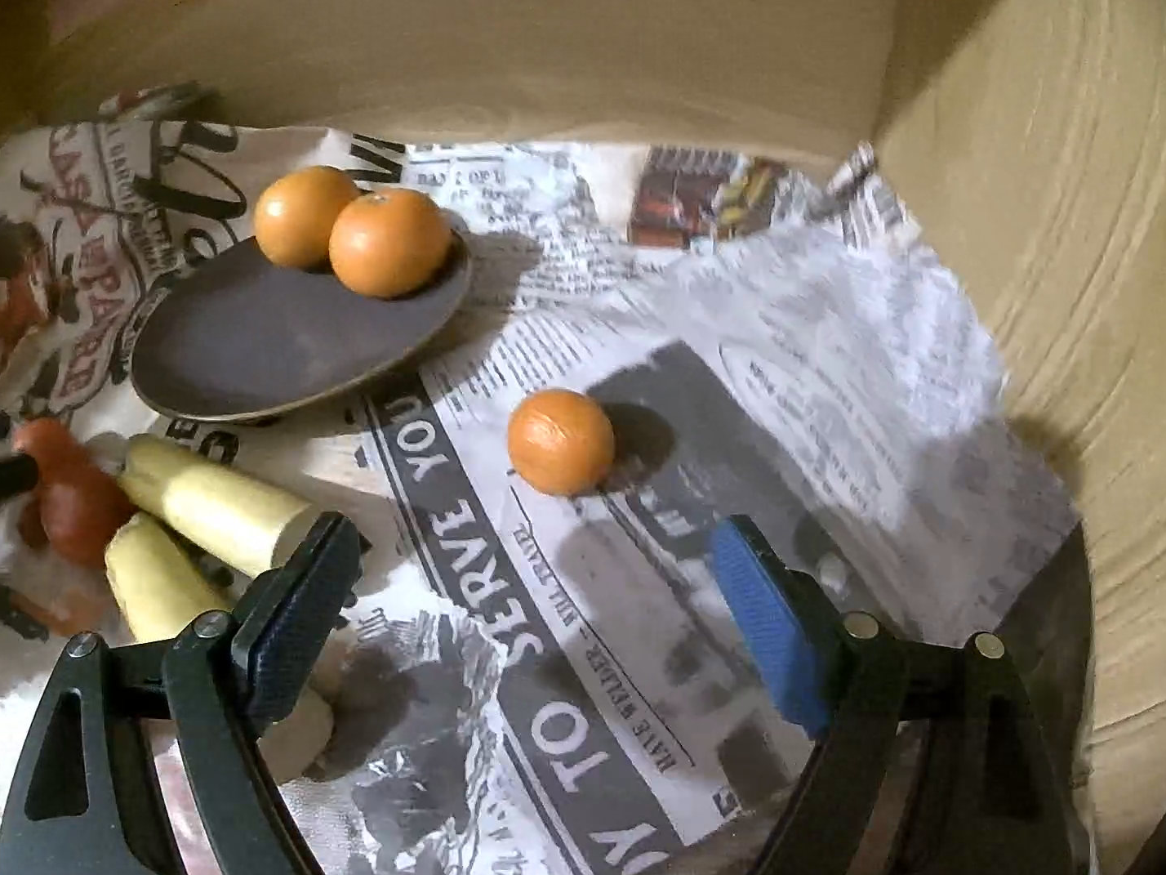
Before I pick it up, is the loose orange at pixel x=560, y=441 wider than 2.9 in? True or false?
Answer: false
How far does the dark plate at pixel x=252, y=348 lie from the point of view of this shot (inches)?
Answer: 9.3 in or so.
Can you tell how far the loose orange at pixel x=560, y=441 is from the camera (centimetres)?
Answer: Roughly 16.2 cm from the viewpoint.
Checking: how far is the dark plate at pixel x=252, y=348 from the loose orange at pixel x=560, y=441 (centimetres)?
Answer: roughly 17.8 cm
